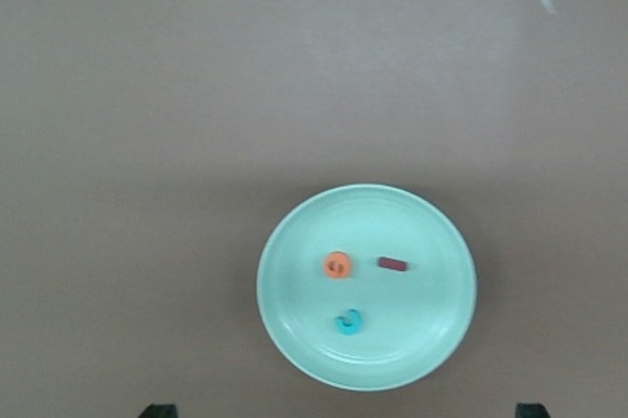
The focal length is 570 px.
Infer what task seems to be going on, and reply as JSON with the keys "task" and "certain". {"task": "possibly picking up small objects from a plate or placing them on it", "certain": false}
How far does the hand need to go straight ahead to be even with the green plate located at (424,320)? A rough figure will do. Approx. 37 cm.
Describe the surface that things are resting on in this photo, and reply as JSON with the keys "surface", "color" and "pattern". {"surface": "flat, smooth-looking surface, possibly a tabletop", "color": "grayish brown", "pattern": "plain"}
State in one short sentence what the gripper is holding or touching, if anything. The gripper doesn't appear to be holding or touching anything.
